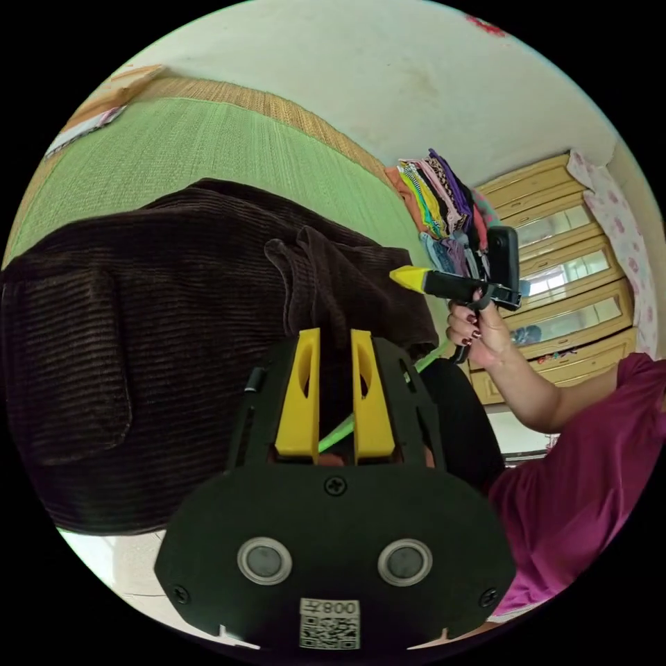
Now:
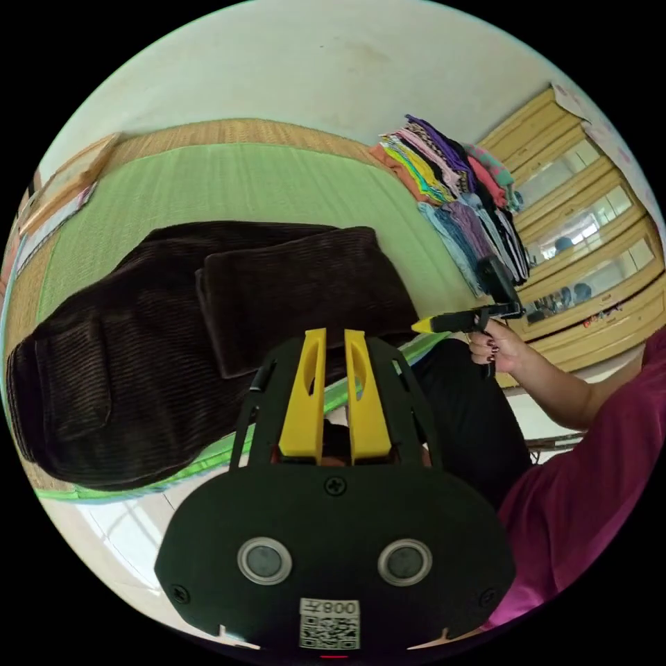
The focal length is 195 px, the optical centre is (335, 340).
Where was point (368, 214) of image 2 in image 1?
[387, 233]
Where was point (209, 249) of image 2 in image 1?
[278, 222]
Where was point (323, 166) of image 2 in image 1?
[355, 175]
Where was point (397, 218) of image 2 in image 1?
[406, 243]
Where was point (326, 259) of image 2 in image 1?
[379, 272]
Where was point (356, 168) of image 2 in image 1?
[378, 185]
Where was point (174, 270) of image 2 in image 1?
[234, 234]
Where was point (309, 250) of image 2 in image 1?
[367, 260]
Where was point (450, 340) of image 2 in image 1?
[440, 359]
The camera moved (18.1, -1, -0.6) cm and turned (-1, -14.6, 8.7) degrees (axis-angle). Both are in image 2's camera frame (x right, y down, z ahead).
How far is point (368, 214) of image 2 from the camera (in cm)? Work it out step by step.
Same point in image 1: (387, 233)
Lens distortion: too large to triangulate
Depth ≈ 60.0 cm
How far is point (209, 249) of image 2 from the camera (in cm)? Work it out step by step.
Same point in image 1: (278, 222)
Lens distortion: too large to triangulate
Depth ≈ 29.0 cm
